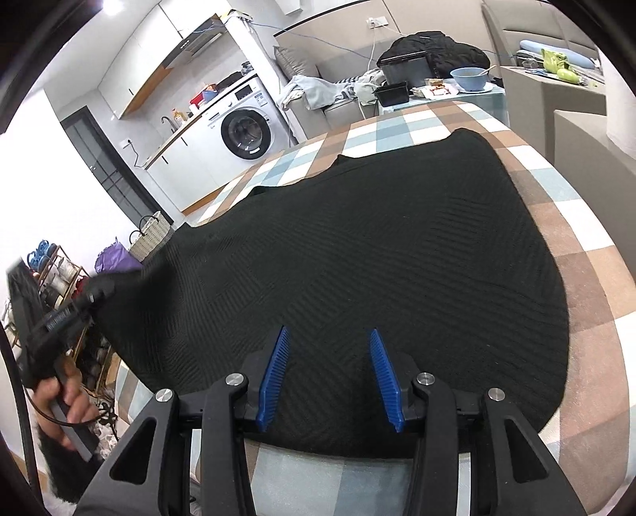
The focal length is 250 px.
Operator: does the black box at pixel (x=392, y=93) sit further than 70cm away from the lens
(yes/no)
Robot: Yes
Operator: does the spot at pixel (x=361, y=101) sit further than 67cm away from the lens
(yes/no)
Robot: Yes
Operator: does the wicker basket at pixel (x=151, y=234) sit further than 70cm away from the lens
(yes/no)
Robot: Yes
Operator: does the black knitted garment at pixel (x=358, y=254) sit further than 60cm away from the lens
(yes/no)
Robot: No
Operator: does the washing machine at pixel (x=247, y=131) sit further than 300cm away from the lens
(yes/no)
Robot: No
